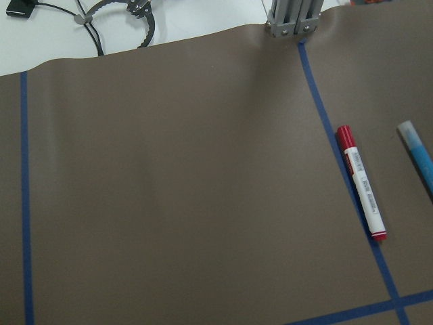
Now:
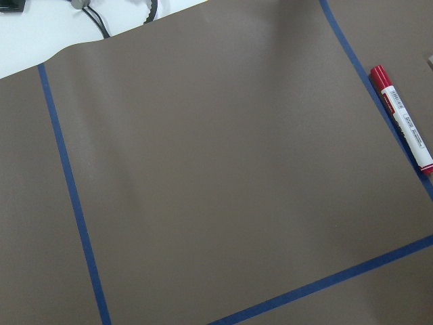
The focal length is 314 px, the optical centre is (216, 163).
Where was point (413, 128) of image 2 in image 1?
[370, 192]
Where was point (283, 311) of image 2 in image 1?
out of view
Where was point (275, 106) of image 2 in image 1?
[239, 148]
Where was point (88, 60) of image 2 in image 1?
[70, 75]
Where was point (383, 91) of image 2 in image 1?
[346, 151]
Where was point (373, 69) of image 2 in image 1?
[339, 128]
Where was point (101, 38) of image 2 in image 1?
[95, 55]
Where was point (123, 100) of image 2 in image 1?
[94, 119]
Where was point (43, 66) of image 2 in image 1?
[26, 74]
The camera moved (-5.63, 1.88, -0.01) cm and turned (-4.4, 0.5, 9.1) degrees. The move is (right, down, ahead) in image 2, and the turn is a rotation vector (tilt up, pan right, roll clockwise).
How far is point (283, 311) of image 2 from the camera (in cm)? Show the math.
In image 1: out of view, so can't triangulate
Estimated depth ≈ 34.3 cm
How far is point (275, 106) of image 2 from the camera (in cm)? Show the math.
In image 1: (239, 148)
Lens distortion: small
Corrected for the turn = (239, 148) rotated by (4.4, -0.5, -9.1) degrees = (232, 121)
Disparity in x = 232 - 275 = -43 px
Pixels from centre = 232 - 216 = 16 px
Depth = (focal length × move right - pixels from centre × move ahead) / disparity = (314 × (-5.63) - 16 × (-0.01)) / (-43) = (-1767.82 - (-0.16)) / (-43) = -1767.66 / (-43) = 41.1 cm
